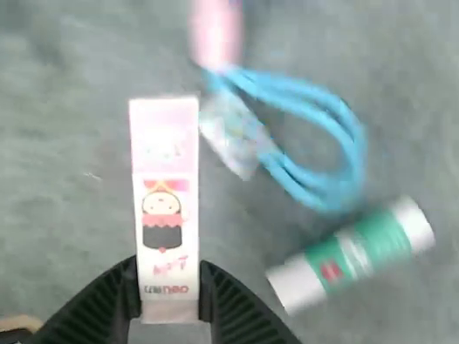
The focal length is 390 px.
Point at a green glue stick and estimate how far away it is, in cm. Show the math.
Pixel: (352, 252)
Edges: (275, 290), (426, 217)
Apparent size = sqrt((426 - 275)^2 + (290 - 217)^2) = 168 px
Physical size ≈ 8.3 cm
Depth = focal length * physical size / apparent size = 390 * 8.3 / 168 = 19.3 cm
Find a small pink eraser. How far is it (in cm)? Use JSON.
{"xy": [162, 200], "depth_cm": 11.3}
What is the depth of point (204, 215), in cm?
19.7
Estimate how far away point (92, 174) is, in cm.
18.5
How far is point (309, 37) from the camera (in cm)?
18.0
